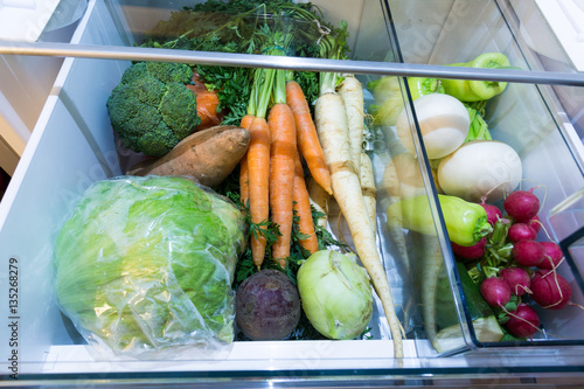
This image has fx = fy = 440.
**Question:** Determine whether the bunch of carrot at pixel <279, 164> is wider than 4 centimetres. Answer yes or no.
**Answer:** yes

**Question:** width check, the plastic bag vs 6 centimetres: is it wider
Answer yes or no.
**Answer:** yes

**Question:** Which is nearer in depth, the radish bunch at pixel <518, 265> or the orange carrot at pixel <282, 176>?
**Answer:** the radish bunch

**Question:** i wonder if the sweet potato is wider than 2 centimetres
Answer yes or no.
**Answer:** yes

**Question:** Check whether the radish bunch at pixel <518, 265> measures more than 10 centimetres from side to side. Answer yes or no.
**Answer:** no

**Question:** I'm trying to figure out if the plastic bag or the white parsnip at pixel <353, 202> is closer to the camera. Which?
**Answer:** the plastic bag

